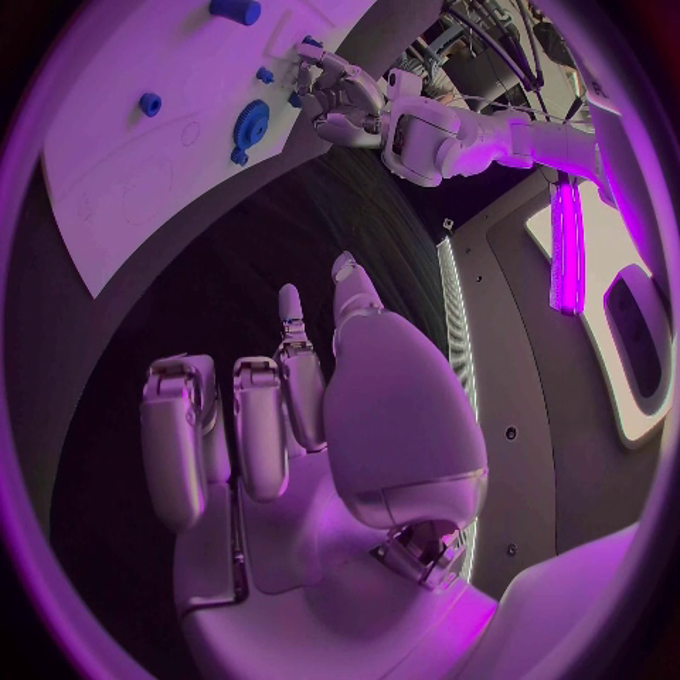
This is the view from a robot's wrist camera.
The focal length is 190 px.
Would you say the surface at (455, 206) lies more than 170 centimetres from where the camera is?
yes
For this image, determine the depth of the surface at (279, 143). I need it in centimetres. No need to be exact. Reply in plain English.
The surface at (279, 143) is at a depth of 29 centimetres.
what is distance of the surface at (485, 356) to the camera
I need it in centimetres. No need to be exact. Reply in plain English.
The distance from the camera to the surface at (485, 356) is 131 centimetres.
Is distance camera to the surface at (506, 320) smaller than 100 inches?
yes
